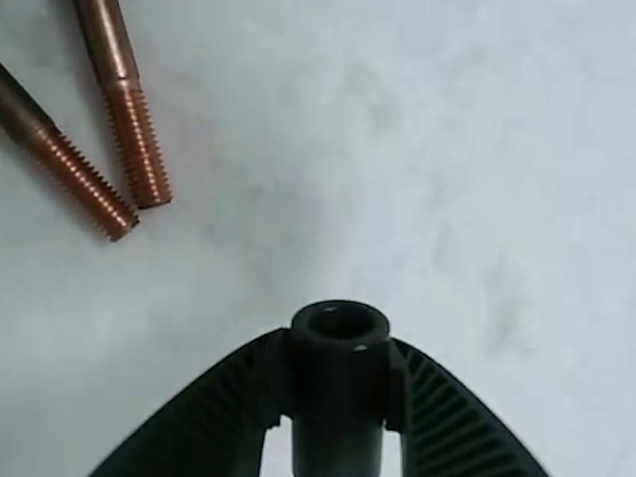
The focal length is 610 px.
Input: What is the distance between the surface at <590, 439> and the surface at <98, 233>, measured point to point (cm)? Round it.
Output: 14 centimetres
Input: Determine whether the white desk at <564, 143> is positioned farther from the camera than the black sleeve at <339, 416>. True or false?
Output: True
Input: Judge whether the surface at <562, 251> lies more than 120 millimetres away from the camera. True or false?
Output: True
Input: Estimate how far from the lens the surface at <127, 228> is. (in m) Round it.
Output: 0.15 metres
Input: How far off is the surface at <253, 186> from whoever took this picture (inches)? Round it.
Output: 6 inches
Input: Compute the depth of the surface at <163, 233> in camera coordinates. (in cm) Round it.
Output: 16 centimetres
